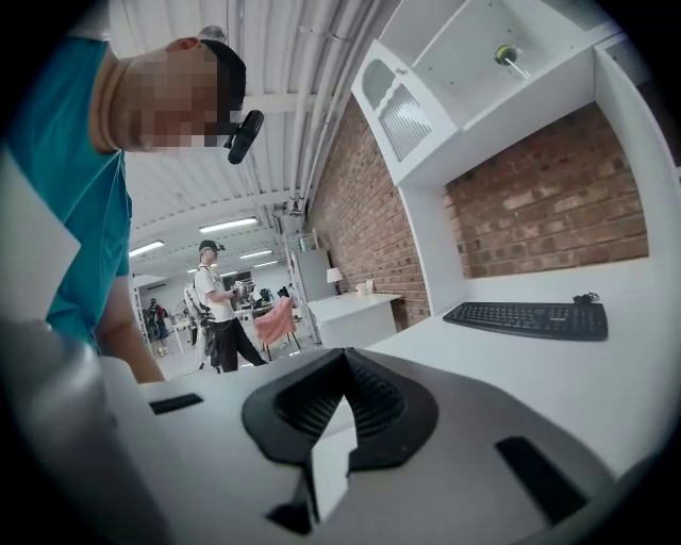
The spot at (295,200) sits 2.70 meters from the camera.
Of the spot at (235,262) and the spot at (437,194), the lower depth value goes to the spot at (437,194).
Between the spot at (361,254) and the spot at (382,213), the more distant from the lens is the spot at (361,254).
The distance between the lens and the spot at (358,307) is 1.14 meters.
